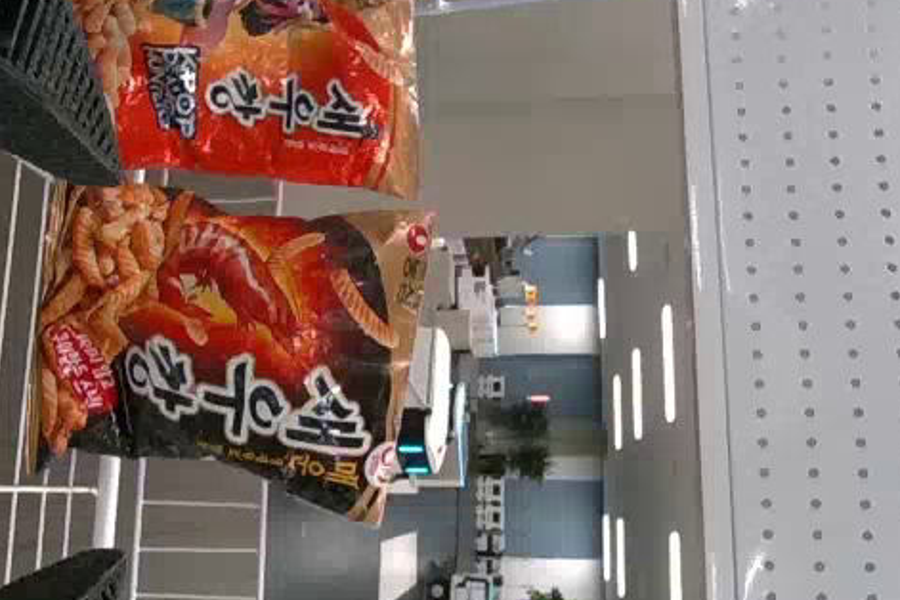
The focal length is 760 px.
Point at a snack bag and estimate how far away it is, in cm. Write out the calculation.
Position in the image: (245, 341)
Opposite edges: (39, 317), (408, 370)
Size in pixels = √((408 − 39)² + (370 − 317)²) = 373 px
True size ≈ 19.2 cm
Depth = focal length × true size ÷ size in pixels = 760 × 19.2 ÷ 373 = 39.1 cm
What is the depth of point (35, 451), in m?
0.39
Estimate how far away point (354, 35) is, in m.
0.42
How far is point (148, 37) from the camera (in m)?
0.40
